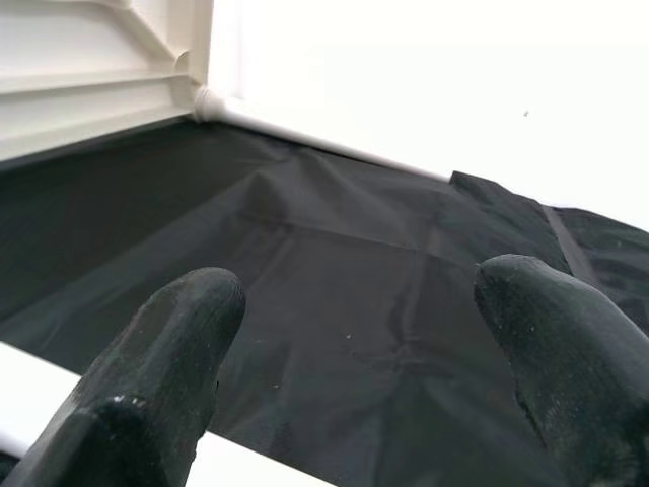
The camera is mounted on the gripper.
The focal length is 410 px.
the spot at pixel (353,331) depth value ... 0.226 m
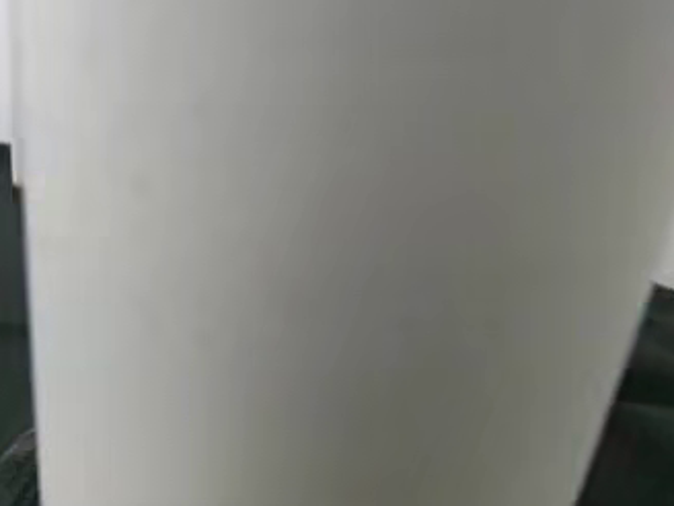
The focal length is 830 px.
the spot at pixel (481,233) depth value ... 0.075 m
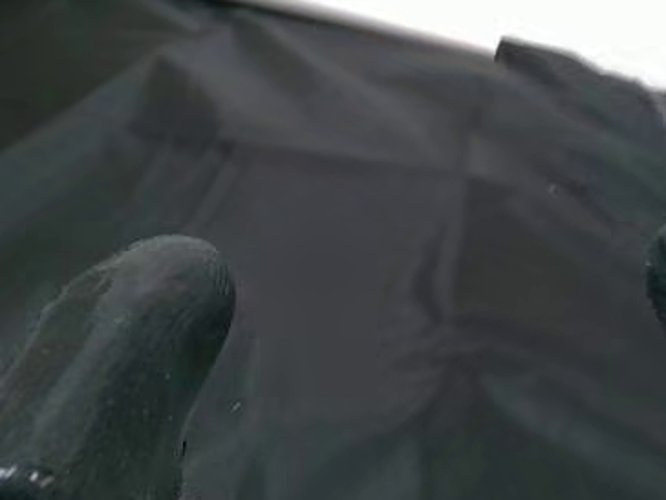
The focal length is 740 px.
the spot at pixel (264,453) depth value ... 0.183 m
